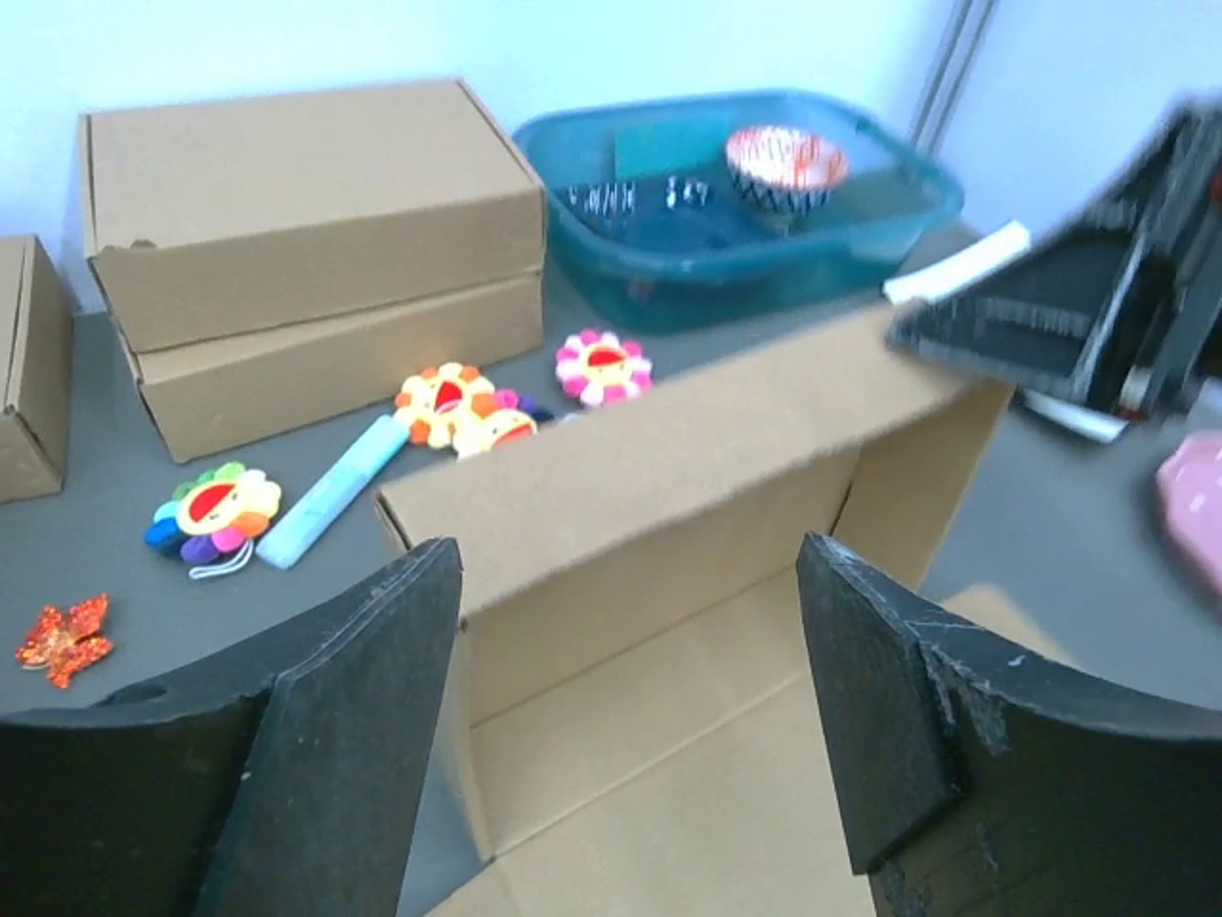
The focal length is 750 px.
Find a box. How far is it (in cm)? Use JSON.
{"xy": [249, 214], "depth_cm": 43.0}
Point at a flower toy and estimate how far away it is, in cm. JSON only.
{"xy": [214, 516], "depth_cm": 41.4}
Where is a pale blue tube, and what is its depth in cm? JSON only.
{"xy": [379, 444], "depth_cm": 46.5}
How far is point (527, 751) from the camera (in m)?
0.362
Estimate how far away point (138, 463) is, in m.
0.458
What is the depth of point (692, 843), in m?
0.340
